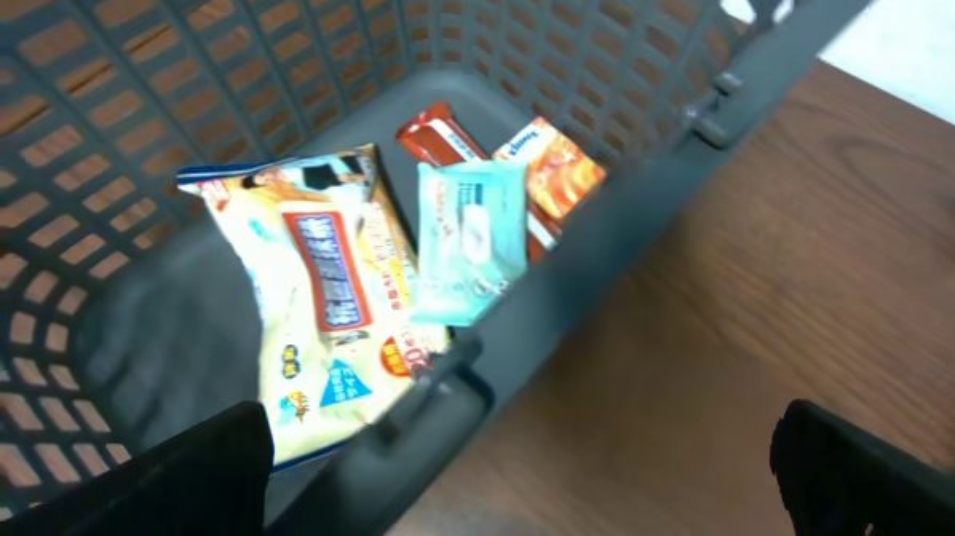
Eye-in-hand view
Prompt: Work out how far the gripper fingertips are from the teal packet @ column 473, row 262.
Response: 27.0 cm

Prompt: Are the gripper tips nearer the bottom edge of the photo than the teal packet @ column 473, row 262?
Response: yes

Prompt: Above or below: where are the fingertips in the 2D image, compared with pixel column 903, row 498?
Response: above

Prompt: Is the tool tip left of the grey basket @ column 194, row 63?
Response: no

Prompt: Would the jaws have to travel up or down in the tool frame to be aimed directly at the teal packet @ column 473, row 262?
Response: down

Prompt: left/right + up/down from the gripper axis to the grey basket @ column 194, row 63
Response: left by 19.3 cm, up by 3.7 cm

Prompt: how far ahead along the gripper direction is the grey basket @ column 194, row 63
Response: 25.5 cm

